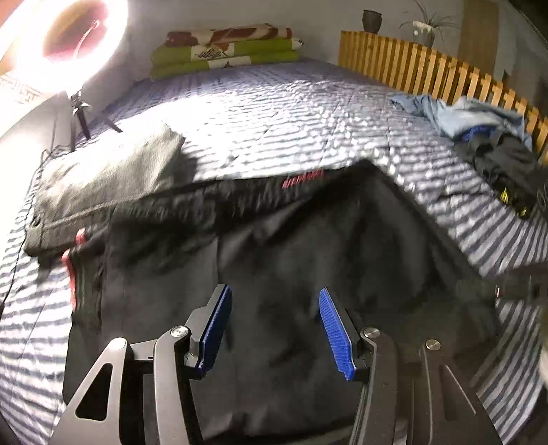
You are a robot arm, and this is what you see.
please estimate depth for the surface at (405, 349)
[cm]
5.8 cm.

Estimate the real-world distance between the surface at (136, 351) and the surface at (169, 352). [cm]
1.8 cm.

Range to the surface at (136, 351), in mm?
59 mm.

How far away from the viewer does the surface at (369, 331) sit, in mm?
68 mm.

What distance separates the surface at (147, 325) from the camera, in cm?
11.1 cm.

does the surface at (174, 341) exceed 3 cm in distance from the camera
Yes.

